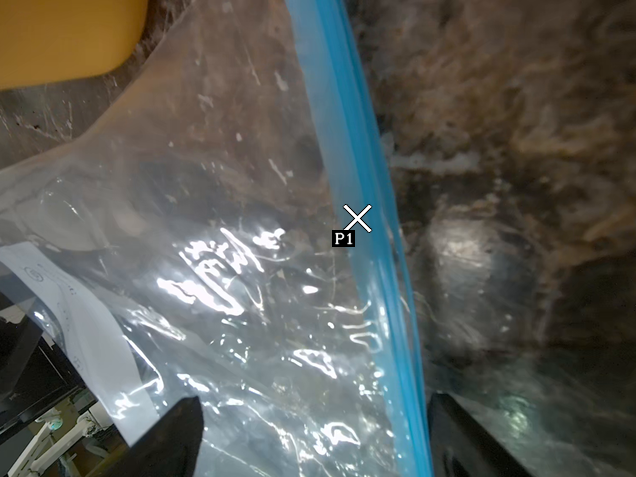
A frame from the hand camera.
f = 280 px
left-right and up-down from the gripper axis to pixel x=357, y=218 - right 0.013 meters, then up 0.055 meters
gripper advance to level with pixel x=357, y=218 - 0.024 meters
